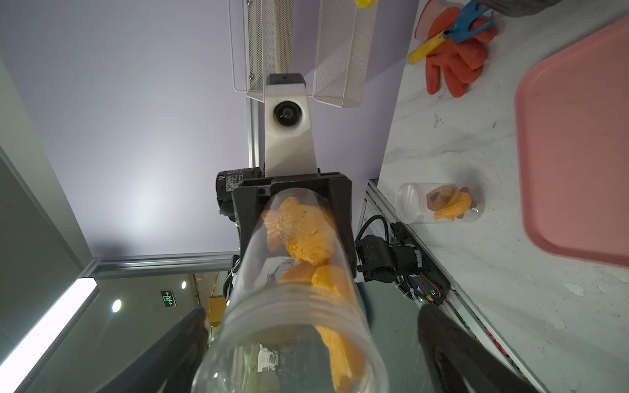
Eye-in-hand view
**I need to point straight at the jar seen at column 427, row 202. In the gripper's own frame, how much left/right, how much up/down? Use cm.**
Aligning the claw with the jar seen at column 427, row 202 in the end effector's frame takes 18.5 cm right and 8.5 cm down.

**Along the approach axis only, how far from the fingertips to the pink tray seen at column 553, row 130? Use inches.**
Something like 8.2 in.

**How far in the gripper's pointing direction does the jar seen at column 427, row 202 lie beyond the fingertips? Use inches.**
I'd say 9.8 in.

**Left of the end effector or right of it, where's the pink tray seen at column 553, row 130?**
I'm going with right.

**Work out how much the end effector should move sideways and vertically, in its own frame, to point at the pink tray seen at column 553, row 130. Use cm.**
Move the gripper 29.3 cm right and 3.1 cm up.

